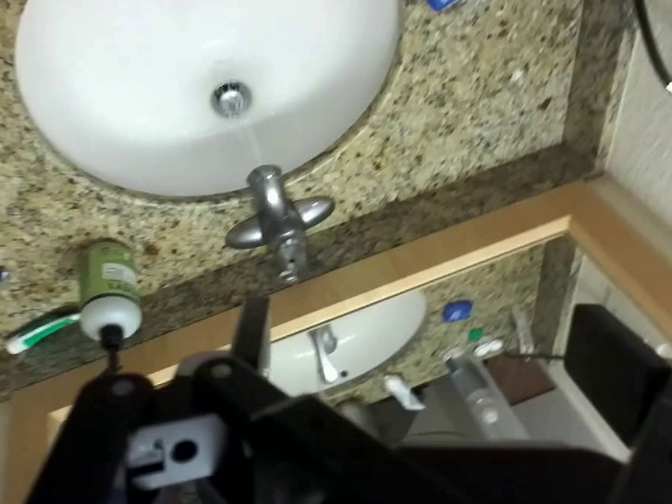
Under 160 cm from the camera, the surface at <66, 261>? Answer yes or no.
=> Yes
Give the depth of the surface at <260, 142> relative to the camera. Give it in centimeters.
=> Roughly 68.2 cm
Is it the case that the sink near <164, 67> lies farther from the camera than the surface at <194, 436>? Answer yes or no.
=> Yes
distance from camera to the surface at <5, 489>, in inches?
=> Roughly 24.8 in
